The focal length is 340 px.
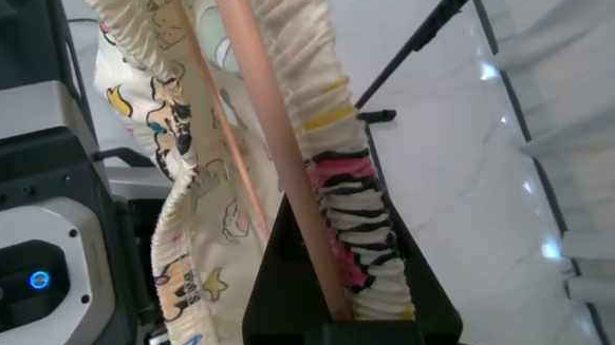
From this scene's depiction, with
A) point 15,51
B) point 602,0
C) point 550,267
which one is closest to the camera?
point 15,51

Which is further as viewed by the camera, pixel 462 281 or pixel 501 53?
pixel 501 53

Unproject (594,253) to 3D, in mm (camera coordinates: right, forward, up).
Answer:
(993, 1195, -282)

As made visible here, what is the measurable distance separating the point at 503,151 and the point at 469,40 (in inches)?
20.34

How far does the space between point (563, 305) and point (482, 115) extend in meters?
0.770

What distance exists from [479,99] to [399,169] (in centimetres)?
51.0

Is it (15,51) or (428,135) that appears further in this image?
(428,135)

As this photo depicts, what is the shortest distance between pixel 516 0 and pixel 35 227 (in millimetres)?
1749

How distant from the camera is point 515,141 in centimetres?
141.3

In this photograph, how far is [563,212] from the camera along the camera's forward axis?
133.5cm

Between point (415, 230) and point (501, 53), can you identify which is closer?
point (415, 230)

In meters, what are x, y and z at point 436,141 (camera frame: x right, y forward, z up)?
(0.497, 1.324, 0.118)

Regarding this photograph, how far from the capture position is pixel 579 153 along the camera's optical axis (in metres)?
1.267

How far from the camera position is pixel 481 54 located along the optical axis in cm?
150.0

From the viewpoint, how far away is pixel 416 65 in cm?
139.9

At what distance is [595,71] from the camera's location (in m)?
1.189

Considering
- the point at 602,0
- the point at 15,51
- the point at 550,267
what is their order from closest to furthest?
the point at 15,51
the point at 602,0
the point at 550,267

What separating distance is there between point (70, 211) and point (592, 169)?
1.561 m

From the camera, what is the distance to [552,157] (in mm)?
1341

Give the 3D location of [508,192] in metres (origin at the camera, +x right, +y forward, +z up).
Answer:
(0.782, 1.340, -0.078)

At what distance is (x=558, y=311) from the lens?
1.256 meters

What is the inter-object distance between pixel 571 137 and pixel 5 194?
1.563 m

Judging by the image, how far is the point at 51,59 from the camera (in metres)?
0.338
